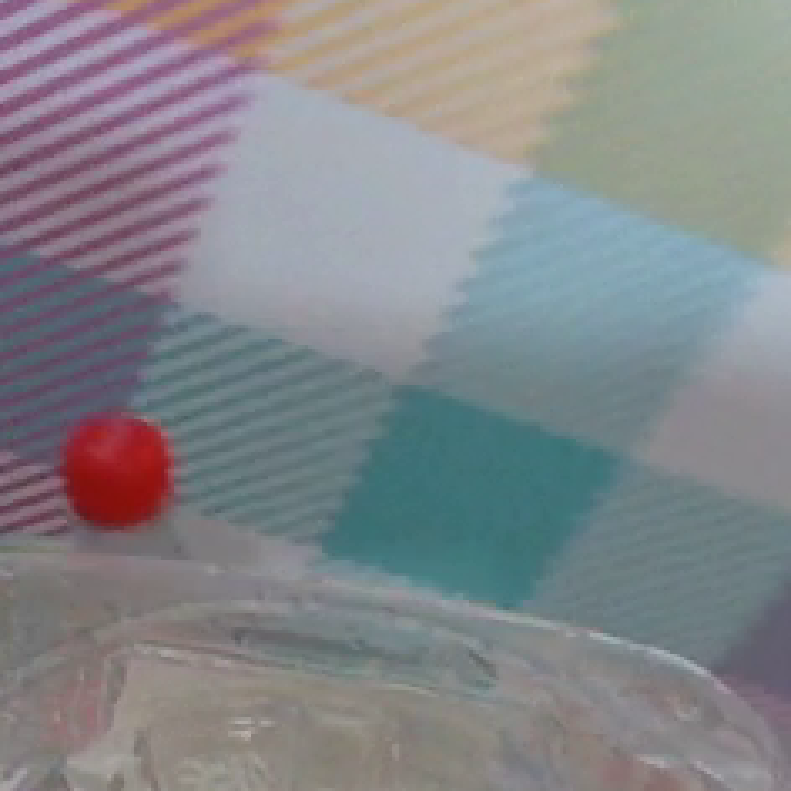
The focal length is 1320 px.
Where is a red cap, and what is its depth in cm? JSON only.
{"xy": [115, 467], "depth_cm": 35.5}
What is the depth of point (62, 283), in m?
0.445
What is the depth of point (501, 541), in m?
0.509
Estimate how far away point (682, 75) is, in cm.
38.6
